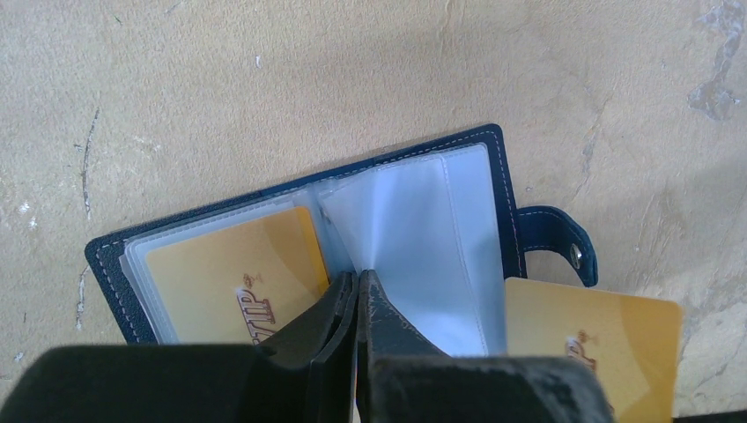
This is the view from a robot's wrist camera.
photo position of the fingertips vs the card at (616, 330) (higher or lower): higher
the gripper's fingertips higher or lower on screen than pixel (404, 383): higher
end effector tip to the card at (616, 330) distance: 9 cm
